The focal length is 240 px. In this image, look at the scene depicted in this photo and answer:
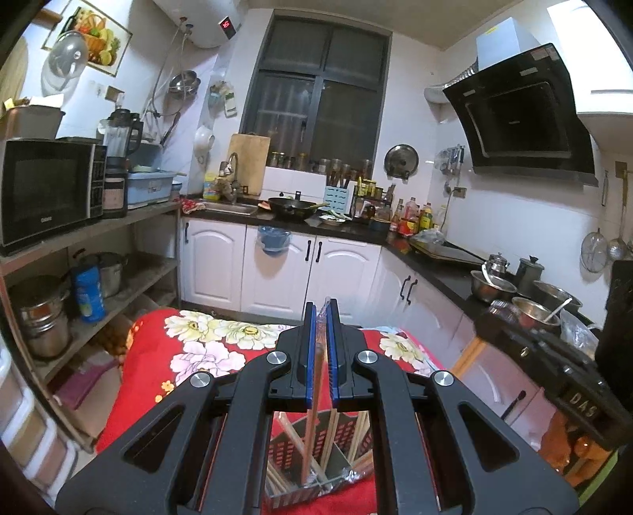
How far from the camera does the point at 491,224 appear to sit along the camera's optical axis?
1182 mm

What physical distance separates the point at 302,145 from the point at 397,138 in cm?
79.3

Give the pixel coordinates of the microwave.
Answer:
(48, 190)

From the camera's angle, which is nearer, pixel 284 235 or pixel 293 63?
pixel 284 235

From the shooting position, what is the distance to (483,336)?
0.121 metres

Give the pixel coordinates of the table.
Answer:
(158,380)

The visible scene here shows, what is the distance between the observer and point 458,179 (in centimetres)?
153.2

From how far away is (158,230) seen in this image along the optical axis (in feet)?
4.266

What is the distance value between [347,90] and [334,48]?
0.490 meters

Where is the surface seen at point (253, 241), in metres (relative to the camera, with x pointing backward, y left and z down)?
(-1.393, 0.370, -0.068)

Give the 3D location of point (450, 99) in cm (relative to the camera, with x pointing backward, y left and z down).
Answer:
(-109.8, -80.8, -93.0)

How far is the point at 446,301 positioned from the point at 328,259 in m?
0.794

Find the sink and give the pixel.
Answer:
[230,208]

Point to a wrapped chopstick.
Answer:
(314, 417)

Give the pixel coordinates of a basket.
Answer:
(293, 448)

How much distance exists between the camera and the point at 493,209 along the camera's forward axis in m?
1.173

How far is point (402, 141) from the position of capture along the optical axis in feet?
5.950

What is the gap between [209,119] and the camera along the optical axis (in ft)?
5.109

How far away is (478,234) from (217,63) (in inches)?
86.33

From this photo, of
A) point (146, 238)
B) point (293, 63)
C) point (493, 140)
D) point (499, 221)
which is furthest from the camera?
point (293, 63)

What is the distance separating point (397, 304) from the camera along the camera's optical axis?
1.170m

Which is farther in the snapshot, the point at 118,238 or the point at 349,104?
the point at 349,104
